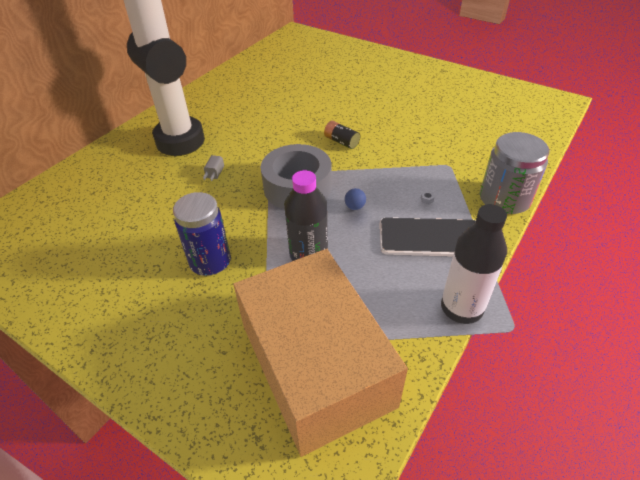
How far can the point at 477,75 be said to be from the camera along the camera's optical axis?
3.492 feet

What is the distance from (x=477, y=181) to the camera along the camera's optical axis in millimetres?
813

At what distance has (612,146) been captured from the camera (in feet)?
6.86

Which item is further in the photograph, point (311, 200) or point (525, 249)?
point (525, 249)

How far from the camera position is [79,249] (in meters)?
0.72

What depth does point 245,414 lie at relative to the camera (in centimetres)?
54.1

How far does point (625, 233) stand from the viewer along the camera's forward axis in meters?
1.73

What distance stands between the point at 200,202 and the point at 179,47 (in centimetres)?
30.1

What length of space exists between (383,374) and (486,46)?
9.134 feet

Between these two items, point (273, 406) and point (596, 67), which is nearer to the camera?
point (273, 406)

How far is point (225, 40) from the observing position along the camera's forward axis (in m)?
1.11

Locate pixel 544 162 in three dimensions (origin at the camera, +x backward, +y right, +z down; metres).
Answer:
(-0.693, 0.325, -0.112)

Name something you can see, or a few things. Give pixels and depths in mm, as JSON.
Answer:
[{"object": "phone", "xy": [421, 235], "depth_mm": 715}]

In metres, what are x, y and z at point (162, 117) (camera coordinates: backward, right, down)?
(-0.843, -0.277, -0.216)

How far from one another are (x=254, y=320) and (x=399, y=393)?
0.17m

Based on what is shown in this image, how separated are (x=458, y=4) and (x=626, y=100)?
4.533 feet

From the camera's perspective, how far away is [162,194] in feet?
2.65

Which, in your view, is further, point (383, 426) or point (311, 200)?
point (311, 200)
